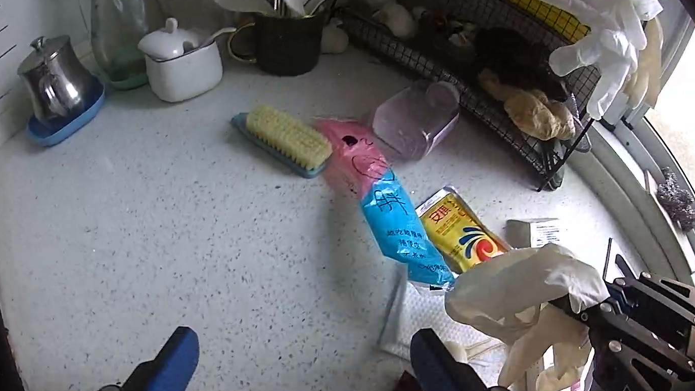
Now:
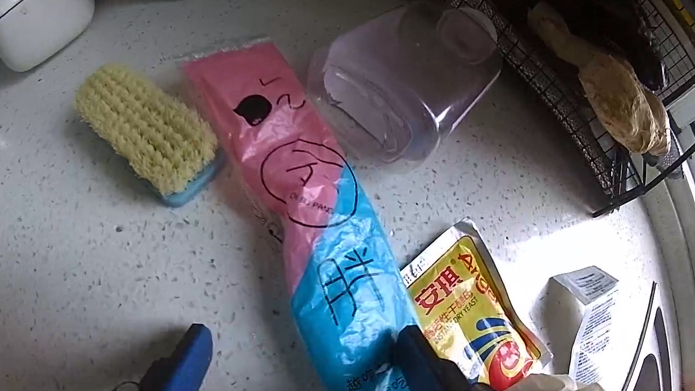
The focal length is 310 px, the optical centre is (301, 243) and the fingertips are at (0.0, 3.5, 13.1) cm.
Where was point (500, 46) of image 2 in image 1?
[462, 100]
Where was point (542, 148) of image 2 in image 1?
[494, 155]
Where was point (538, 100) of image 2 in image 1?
[488, 129]
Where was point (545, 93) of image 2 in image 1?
[491, 123]
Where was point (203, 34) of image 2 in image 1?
[299, 98]
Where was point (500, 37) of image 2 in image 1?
[462, 95]
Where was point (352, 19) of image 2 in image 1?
[379, 93]
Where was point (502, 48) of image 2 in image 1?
[463, 101]
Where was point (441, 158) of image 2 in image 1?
[433, 160]
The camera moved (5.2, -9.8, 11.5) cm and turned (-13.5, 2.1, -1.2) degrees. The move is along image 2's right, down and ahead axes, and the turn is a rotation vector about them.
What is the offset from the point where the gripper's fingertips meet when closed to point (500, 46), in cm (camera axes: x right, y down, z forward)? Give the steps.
Same point in image 1: (462, 100)
Lens distortion: too large to triangulate
Depth ≈ 14.2 cm
Right of the camera ≈ 13.2 cm
Down from the camera ≈ -13.1 cm
From the fingertips = (right, down, depth) - fingertips = (13.2, -13.1, 14.2) - (0.0, 3.5, 13.1) = (13.2, -16.6, 1.1) cm
Would closing now pinch that exact spot? no
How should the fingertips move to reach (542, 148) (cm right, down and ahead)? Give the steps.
Same point in image 1: (494, 155)
Lens distortion: large, but it has little effect on this depth
Without the rotation = (494, 155) rotated by (13.5, -2.1, 1.2) degrees = (499, 76)
Disparity in y = 76 - 148 = -72 px
Pixels from centre = 76 - 243 = -167 px
Depth = (focal length × move down - pixels from centre × move ahead) / disparity = (310 × (-9.8) - (-167) × 11.5) / (-72) = (-3038 - (-1920.5)) / (-72) = -1117.5 / (-72) = 15.5 cm
Right of the camera ≈ 16.3 cm
Down from the camera ≈ -6.5 cm
From the fingertips = (right, down, depth) - fingertips = (16.3, -6.5, 15.5) - (0.0, 3.5, 13.1) = (16.3, -10.0, 2.4) cm
Would closing now pinch that exact spot? no
